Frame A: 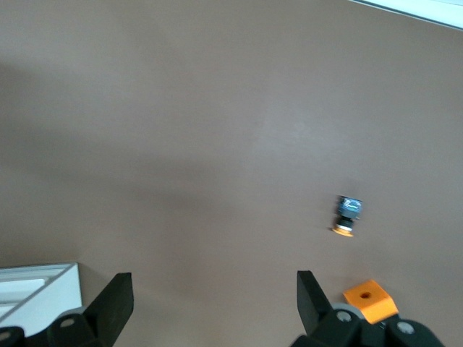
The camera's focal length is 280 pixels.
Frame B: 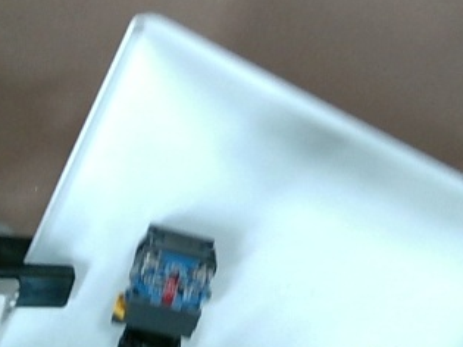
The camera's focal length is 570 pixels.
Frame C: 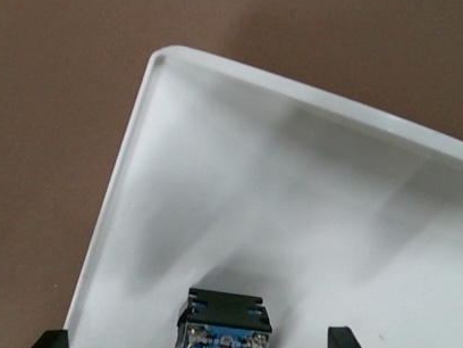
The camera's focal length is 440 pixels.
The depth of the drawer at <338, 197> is 25.2 cm.
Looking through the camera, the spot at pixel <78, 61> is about 23.8 cm away.
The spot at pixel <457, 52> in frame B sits 34.9 cm from the camera.
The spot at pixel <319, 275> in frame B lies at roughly 31.8 cm from the camera.
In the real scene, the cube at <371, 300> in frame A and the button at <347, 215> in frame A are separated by 17.3 cm, point to point.
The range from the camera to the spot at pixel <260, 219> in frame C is 25.2 cm.
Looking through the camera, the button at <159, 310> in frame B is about 29.7 cm away.
